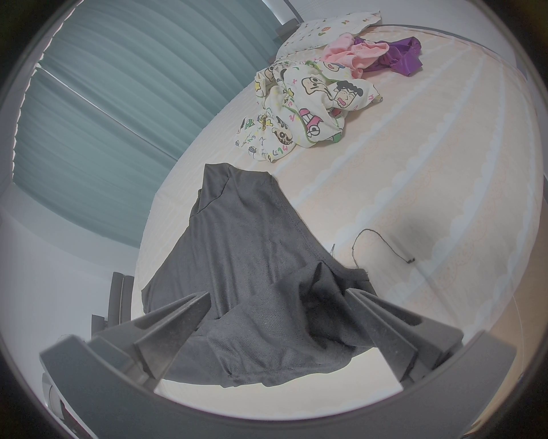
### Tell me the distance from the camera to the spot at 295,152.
About 236 mm.

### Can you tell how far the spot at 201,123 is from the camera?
About 1174 mm.

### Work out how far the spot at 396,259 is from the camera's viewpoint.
About 106 mm.

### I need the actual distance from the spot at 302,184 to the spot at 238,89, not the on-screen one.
About 1514 mm.

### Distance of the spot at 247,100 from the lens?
About 597 mm.

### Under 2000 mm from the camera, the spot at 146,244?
Yes.

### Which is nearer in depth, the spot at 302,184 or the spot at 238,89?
The spot at 302,184.

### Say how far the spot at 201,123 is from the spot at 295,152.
About 1427 mm.

